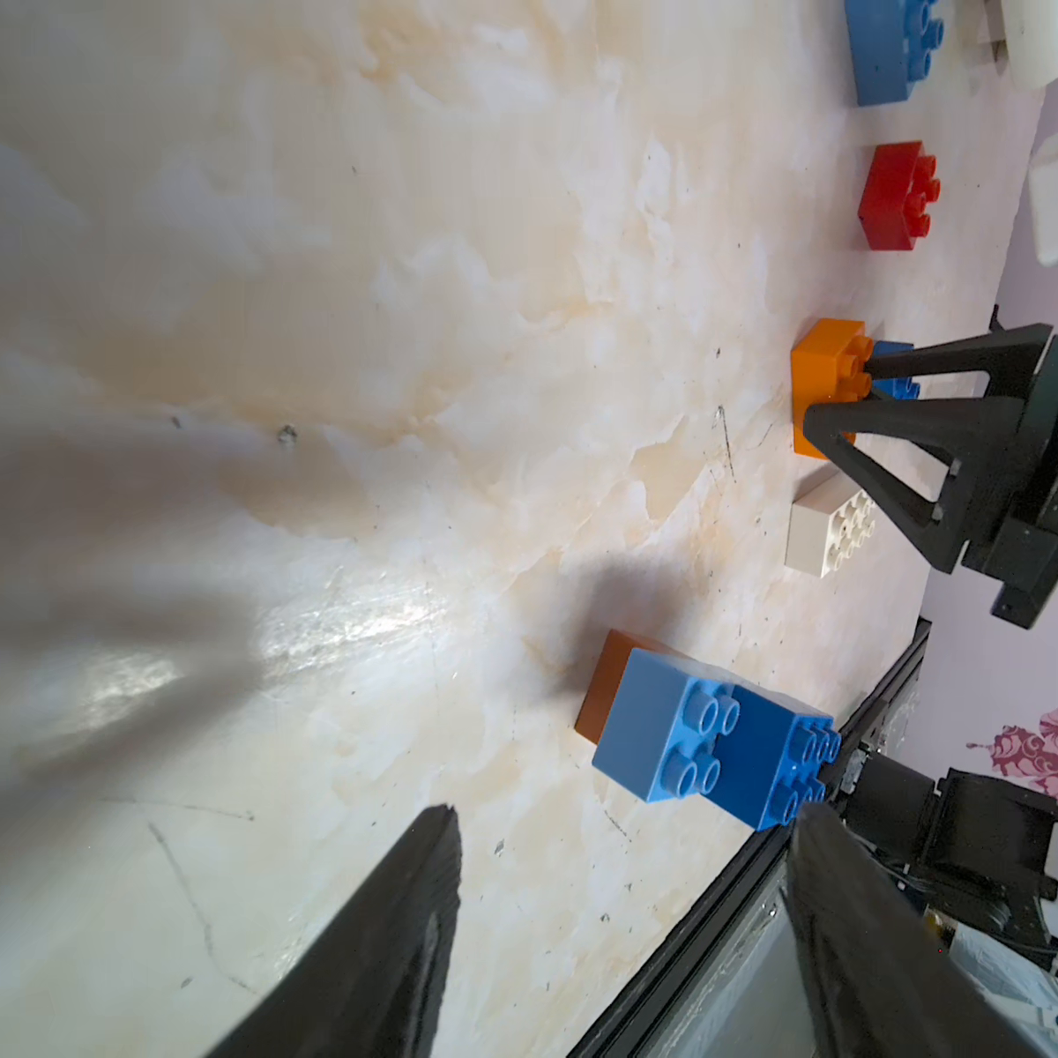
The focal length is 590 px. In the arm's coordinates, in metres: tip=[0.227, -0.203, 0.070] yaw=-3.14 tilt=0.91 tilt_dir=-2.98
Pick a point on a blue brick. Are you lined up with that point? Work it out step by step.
Blue brick: pixel (674, 707)
Spot straight below the gripper: (415, 701)
Error right in the image: about 0.047 m
Error up in the image: about -0.013 m
Image right, in the arm's axes = (cos(yaw), sin(yaw)) = (cos(-3.14), sin(-3.14)) = (-1.000, -0.002)
Image up, in the arm's axes = (-sin(yaw), cos(yaw)) = (0.002, -1.000)
Move = error right * image right + error up * image up = 0.047 * (-1.000, -0.002) + (-0.013) * (0.002, -1.000) = (-0.047, 0.013) m
New position = tip + move = (0.227, -0.203) + (-0.047, 0.013) = (0.180, -0.190) m
Length of the move = sqrt((-0.047)^2 + 0.013^2) = 0.049 m
Lined up (within 0.02 m)? 0.049 >= 0.02, so no
